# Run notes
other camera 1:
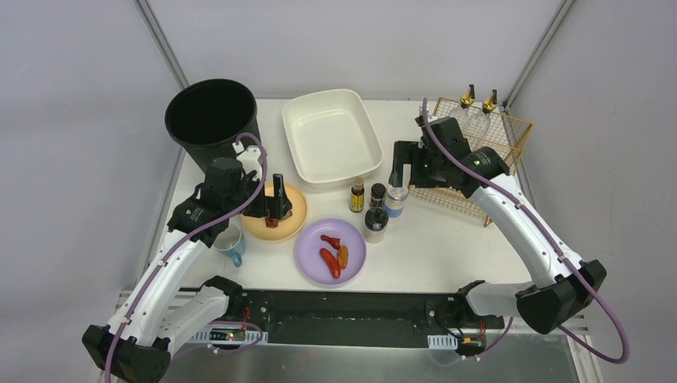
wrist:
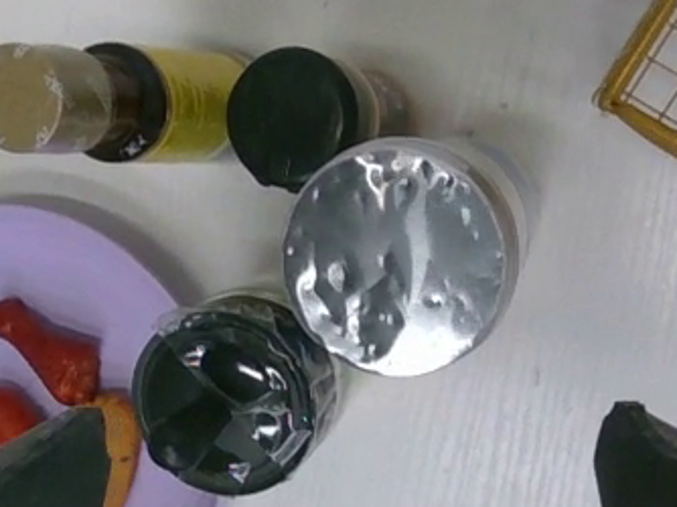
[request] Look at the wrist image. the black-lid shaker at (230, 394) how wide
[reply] 6.1 centimetres
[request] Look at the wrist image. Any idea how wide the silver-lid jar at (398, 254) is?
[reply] 5.8 centimetres
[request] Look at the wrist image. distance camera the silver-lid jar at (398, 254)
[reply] 20.9 centimetres
